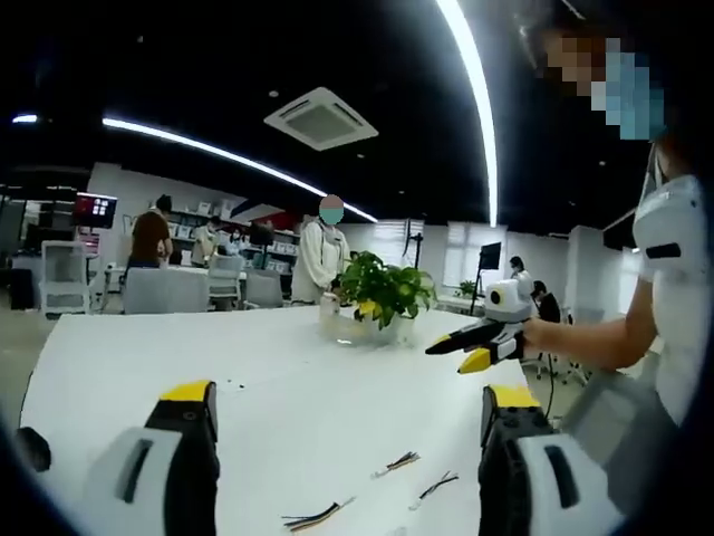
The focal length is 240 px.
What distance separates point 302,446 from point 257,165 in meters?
4.309

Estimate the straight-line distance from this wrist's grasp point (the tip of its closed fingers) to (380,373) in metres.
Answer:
0.510

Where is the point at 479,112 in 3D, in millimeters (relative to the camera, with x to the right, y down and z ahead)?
(1147, -1518, 1526)

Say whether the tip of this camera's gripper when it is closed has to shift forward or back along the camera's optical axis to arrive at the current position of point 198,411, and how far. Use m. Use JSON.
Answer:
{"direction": "back", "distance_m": 0.055}

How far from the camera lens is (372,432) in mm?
331

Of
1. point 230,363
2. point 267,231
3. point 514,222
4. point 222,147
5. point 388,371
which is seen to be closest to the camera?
point 230,363

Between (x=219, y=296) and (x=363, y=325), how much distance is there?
243.2cm

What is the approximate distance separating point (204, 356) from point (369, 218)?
583.9 centimetres

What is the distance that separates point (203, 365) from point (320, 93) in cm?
227.8

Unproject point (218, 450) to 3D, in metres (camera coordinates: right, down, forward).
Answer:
(-0.185, 0.234, 0.216)

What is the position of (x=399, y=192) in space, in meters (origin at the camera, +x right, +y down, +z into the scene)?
(0.955, -1.773, 4.602)

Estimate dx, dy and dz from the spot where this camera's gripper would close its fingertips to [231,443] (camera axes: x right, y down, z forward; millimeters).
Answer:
(-171, 185, 115)

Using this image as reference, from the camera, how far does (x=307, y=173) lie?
4.201m

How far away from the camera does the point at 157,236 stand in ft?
5.353

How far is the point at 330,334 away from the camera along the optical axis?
0.853 meters

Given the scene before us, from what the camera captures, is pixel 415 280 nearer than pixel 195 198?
Yes

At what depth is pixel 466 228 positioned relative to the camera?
17.968 ft

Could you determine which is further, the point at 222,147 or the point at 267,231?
the point at 267,231

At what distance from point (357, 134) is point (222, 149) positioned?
2330 millimetres

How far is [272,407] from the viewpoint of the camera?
36.4cm

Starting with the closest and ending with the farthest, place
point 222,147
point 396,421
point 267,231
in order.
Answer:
point 396,421, point 222,147, point 267,231

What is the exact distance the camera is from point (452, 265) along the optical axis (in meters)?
5.610

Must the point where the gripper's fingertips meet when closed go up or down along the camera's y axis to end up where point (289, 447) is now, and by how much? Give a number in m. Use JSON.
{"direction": "down", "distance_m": 0.193}

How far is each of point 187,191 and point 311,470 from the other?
18.666 ft

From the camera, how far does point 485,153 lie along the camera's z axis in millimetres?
2183

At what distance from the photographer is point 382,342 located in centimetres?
82.6

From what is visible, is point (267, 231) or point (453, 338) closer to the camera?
point (453, 338)
